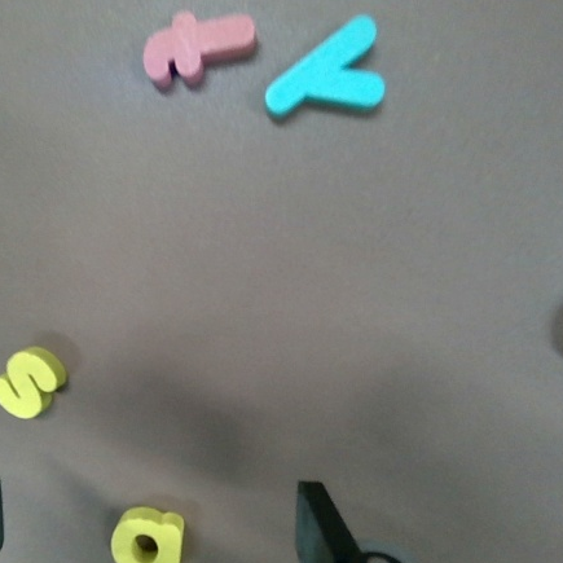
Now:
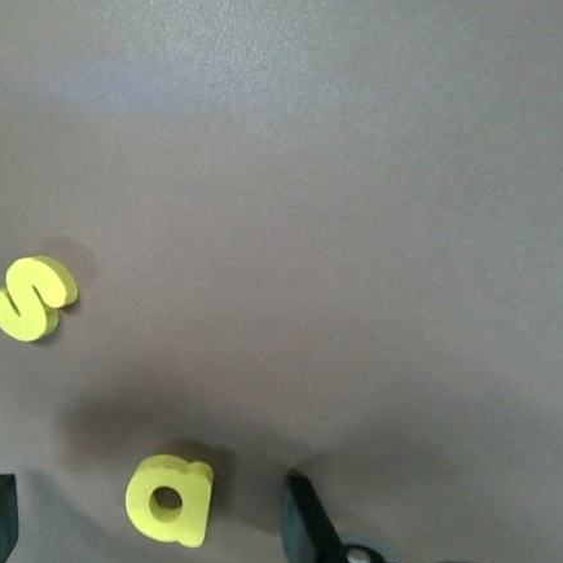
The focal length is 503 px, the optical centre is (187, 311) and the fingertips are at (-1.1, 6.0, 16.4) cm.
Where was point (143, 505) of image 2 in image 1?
[125, 550]
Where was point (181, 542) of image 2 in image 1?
out of view
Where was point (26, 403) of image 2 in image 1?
[26, 465]
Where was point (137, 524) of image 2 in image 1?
out of view
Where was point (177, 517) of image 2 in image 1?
[154, 559]
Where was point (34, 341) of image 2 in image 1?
[32, 417]
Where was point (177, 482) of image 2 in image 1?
[153, 530]
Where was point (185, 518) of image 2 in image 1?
[161, 560]
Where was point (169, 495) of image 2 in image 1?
[147, 541]
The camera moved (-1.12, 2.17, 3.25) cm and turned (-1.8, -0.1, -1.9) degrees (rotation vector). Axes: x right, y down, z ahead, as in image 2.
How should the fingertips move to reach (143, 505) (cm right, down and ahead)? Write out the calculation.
Same point in image 1: (125, 550)
Lens distortion: small
Corrected for the turn = (125, 550) rotated by (1.8, 0.1, 1.9) degrees = (119, 529)
Disparity in x = 119 - 143 = -24 px
Pixels from centre = 119 - 187 = -68 px
Depth = (focal length · move right - pixels from centre · move ahead) / disparity = (503 · (-1.12) - (-68) · 3.25) / (-24) = (-563.36 - (-221)) / (-24) = -342.36 / (-24) = 14.3 cm
Right of the camera = (x - centre x) · depth / focal length = (143 - 187) · 14.3 / 503 = -1.3 cm
Down from the camera = (y - centre y) · depth / focal length = (505 - 311) · 14.3 / 503 = 5.5 cm
From the fingertips = (right, down, depth) - fingertips = (-1.3, 5.5, 14.3) - (-1.1, 6.0, 16.4) = (-0.2, -0.5, -2.1) cm
Between the fingers? yes
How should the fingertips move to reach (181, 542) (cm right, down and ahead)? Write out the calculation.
Same point in image 1: out of view, so can't triangulate
Depth by eye ≈ 14.8 cm
Right of the camera = (x - centre x) · depth / focal length = (181 - 187) · 14.8 / 503 = -0.2 cm
Down from the camera = (y - centre y) · depth / focal length = (542 - 311) · 14.8 / 503 = 6.8 cm
From the fingertips = (right, down, depth) - fingertips = (-0.2, 6.8, 14.8) - (-1.1, 6.0, 16.4) = (0.9, 0.8, -1.6) cm
Between the fingers? yes
